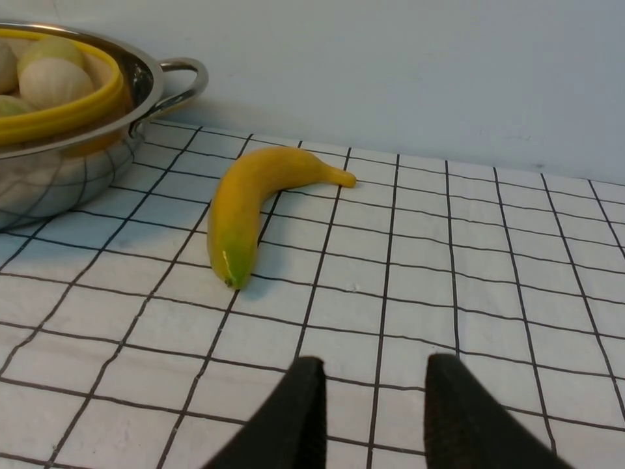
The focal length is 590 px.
depth of the steamer at (27, 127):
15.0 in
depth of the pot at (27, 189):
15.5 in
depth of the spot at pixel (504, 352):
14.1 in
depth of the spot at pixel (252, 331):
14.1 in
depth of the spot at pixel (151, 31):
21.7 in
